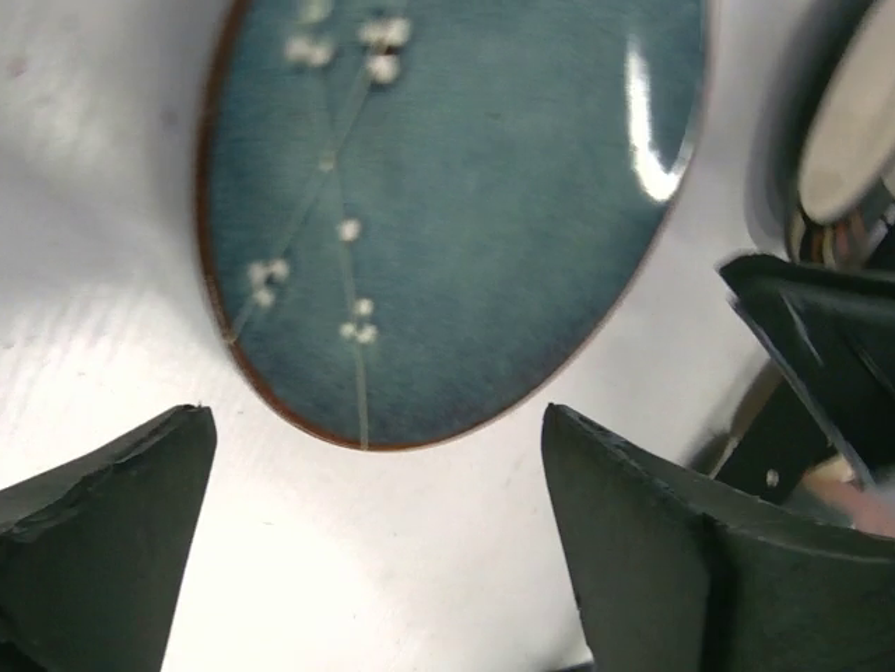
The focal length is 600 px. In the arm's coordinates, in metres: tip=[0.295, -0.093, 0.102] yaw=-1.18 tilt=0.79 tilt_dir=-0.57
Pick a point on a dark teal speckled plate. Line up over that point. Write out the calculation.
Dark teal speckled plate: pixel (452, 210)
Spot straight below the gripper: (231, 321)
Offset right in the image ≈ 0.098 m
Offset up in the image ≈ 0.021 m
Image right, in the arm's axes = (cos(yaw), sin(yaw)) = (cos(-1.18), sin(-1.18)) = (0.381, -0.925)
Image up, in the arm's axes = (-sin(yaw), cos(yaw)) = (0.925, 0.381)
Move = offset right × image right + offset up × image up = 0.098 × (0.381, -0.925) + 0.021 × (0.925, 0.381) = (0.057, -0.083) m
Goal = tip + move = (0.295, -0.093) + (0.057, -0.083) = (0.352, -0.176) m
Length of the move = √(0.057² + (-0.083)²) = 0.101 m
Lined up before moving (within 0.02 m)? 0.101 ≥ 0.02, so no
